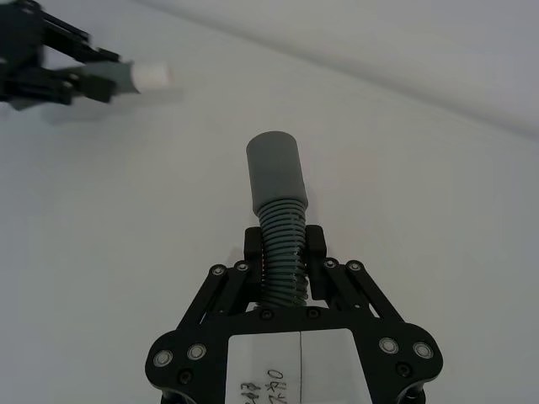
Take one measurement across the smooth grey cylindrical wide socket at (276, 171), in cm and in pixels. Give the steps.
Actual size: about 2.8 cm
Edges: (249, 175), (300, 168)
Size in the image = sqrt((300 - 249)^2 + (175 - 168)^2) = 51 px
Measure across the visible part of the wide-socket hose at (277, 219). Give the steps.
Actual size: about 2.4 cm
Edges: (258, 221), (305, 217)
Size in the image = sqrt((305 - 258)^2 + (221 - 217)^2) = 47 px
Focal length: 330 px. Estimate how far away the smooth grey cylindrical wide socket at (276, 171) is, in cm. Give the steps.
Depth = focal length * actual size / size in the image = 330 * 2.8 / 51 = 18.1 cm
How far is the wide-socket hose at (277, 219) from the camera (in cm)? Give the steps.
Depth = focal length * actual size / size in the image = 330 * 2.4 / 47 = 16.9 cm
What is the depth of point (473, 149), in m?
0.268
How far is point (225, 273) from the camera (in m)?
0.152
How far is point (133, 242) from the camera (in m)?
0.255
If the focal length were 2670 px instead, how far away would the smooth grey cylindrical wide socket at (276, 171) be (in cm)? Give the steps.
Depth = focal length * actual size / size in the image = 2670 * 2.8 / 51 = 146.6 cm
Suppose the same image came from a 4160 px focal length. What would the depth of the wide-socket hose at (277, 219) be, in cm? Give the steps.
Depth = focal length * actual size / size in the image = 4160 * 2.4 / 47 = 212.4 cm
